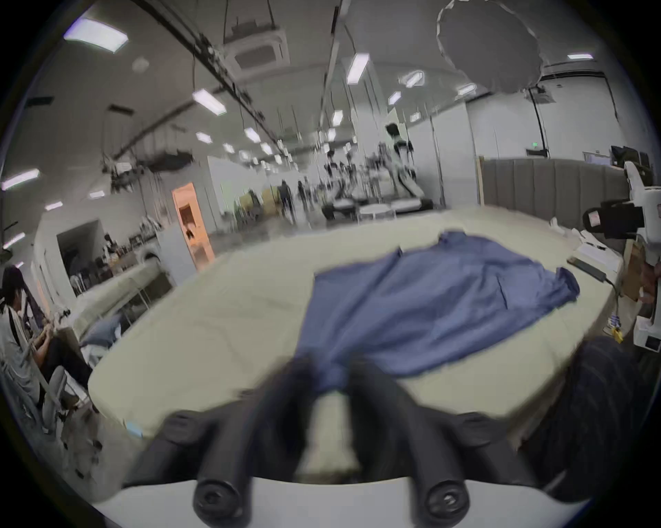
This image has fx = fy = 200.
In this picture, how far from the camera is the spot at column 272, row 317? Roughly 42.0 centimeters.
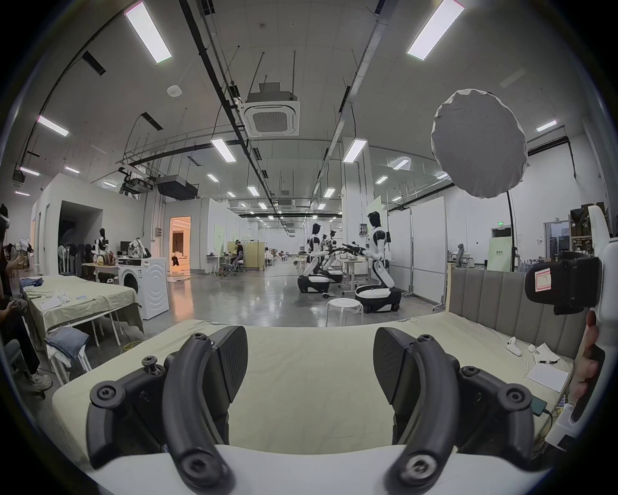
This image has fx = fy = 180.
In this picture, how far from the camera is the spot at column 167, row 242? Roughly 625.9 centimeters.
